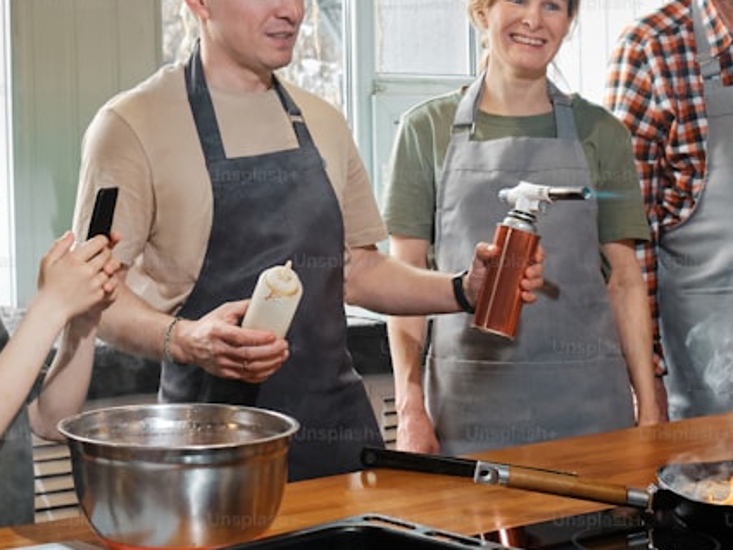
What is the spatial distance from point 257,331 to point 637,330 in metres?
1.50

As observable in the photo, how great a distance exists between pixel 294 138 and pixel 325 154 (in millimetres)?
89

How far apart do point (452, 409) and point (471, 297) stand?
539 mm

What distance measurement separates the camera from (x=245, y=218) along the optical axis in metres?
2.92

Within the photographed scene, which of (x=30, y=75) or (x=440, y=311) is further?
(x=30, y=75)

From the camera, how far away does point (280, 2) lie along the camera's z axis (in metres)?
2.90

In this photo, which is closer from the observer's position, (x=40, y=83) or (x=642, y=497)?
(x=642, y=497)

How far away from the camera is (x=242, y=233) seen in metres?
2.91

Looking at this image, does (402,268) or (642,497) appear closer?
(642,497)

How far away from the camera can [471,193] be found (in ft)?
11.5

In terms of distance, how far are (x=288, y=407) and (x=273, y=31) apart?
0.72 meters

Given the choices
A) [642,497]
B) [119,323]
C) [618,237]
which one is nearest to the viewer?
[642,497]

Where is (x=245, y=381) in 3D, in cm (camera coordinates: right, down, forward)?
(-21, 19, 269)

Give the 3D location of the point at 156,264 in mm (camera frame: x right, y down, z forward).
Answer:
(-398, -19, 2922)

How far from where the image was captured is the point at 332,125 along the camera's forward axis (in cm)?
312

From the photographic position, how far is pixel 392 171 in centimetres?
358

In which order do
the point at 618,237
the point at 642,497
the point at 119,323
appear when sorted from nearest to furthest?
1. the point at 642,497
2. the point at 119,323
3. the point at 618,237

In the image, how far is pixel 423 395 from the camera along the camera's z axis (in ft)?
11.6

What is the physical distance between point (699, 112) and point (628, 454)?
166cm

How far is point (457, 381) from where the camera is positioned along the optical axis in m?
3.51

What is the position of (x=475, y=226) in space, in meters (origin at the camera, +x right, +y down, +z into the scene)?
(0.25, -0.11, 3.50)

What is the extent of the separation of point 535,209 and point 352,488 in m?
0.83

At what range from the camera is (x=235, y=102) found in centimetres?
298
